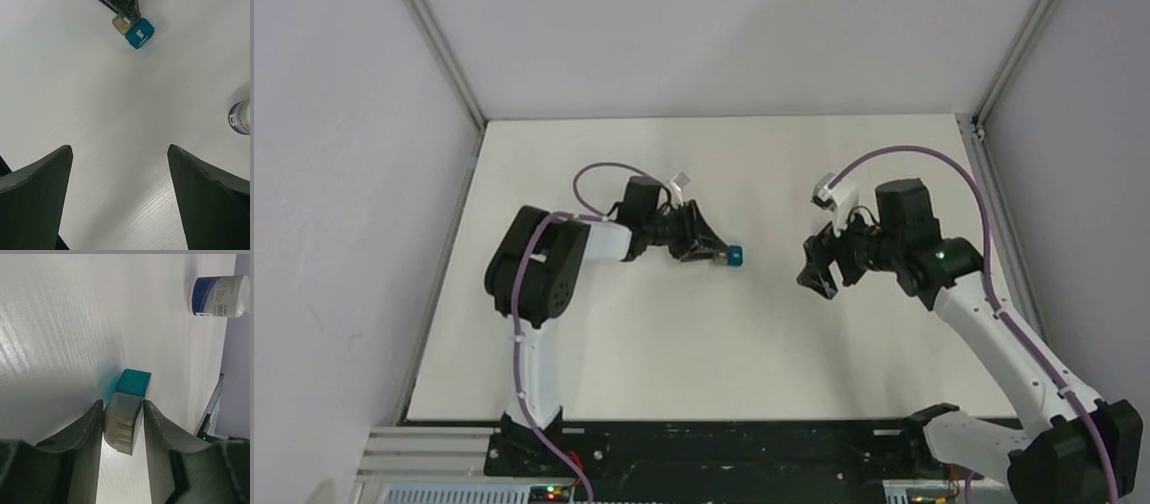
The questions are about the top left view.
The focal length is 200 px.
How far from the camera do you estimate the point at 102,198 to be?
1.063 feet

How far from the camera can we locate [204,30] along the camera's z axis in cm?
32.0

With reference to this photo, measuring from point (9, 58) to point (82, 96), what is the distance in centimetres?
15.2

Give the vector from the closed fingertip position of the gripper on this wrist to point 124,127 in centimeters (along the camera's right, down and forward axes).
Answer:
(0.4, -1.4, 17.6)

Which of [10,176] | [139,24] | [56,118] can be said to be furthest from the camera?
[56,118]

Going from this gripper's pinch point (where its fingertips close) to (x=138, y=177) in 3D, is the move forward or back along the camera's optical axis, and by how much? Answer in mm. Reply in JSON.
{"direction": "forward", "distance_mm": 170}

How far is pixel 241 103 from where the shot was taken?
0.28 m

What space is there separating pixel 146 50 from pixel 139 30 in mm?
33

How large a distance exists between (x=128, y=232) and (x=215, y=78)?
0.904 ft

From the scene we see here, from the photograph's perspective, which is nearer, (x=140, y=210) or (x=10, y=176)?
(x=10, y=176)

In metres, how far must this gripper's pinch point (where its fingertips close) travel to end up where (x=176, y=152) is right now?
0.04

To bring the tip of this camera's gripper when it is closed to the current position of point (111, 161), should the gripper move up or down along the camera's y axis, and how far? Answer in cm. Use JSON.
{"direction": "down", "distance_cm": 4.0}

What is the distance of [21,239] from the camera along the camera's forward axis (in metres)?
0.08

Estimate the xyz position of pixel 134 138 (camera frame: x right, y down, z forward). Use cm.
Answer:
(1.5, 2.1, 32.3)

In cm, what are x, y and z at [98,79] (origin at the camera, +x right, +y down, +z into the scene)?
(-4.3, -7.5, 33.4)

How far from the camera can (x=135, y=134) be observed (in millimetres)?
323

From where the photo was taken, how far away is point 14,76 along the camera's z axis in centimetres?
35.2

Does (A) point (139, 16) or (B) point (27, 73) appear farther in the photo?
(B) point (27, 73)

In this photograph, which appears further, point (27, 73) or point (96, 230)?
point (27, 73)

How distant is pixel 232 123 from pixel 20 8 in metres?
0.41

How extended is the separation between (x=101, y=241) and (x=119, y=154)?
0.14 m

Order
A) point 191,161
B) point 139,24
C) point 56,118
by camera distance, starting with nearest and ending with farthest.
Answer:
1. point 191,161
2. point 139,24
3. point 56,118

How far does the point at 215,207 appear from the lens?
77 millimetres

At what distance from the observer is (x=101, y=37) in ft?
1.11

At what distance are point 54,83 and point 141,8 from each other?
19.1cm

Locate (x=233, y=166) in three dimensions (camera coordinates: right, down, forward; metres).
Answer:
(0.162, 0.061, 0.304)

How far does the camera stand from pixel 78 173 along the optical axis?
33.1 centimetres
